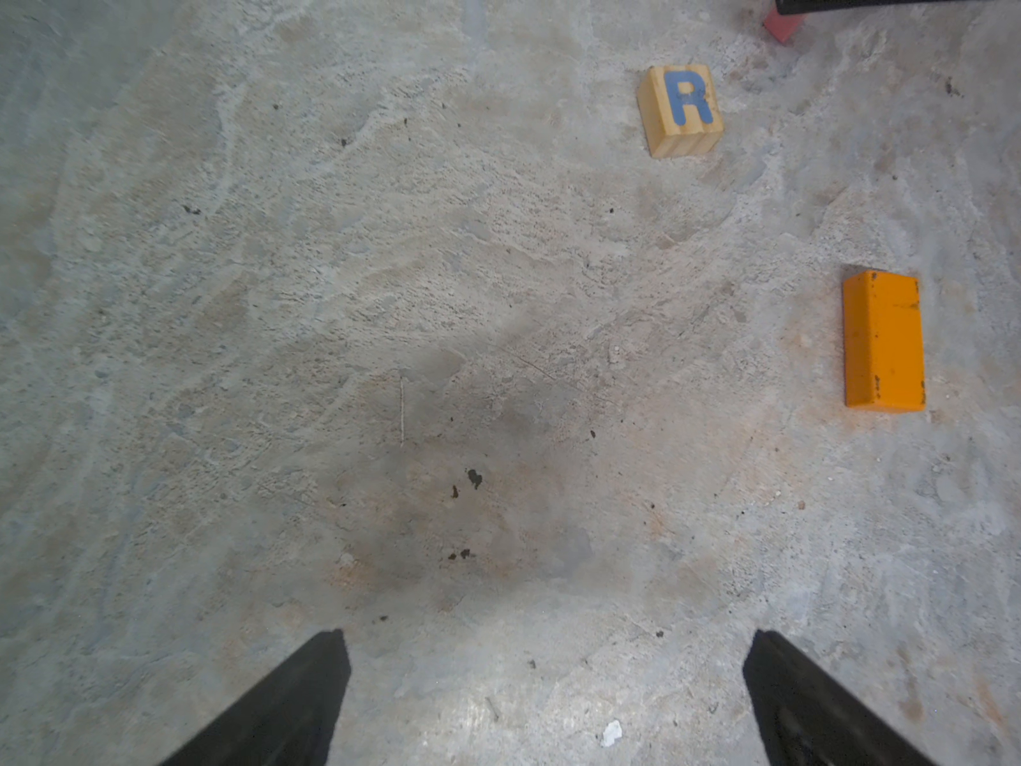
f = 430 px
Query: What's the real length of the orange block, longest dimension in cm? Just the number.
Result: 6.0
Query: Say the depth of the orange block. (Unit: cm) Just the number.
Result: 19.0
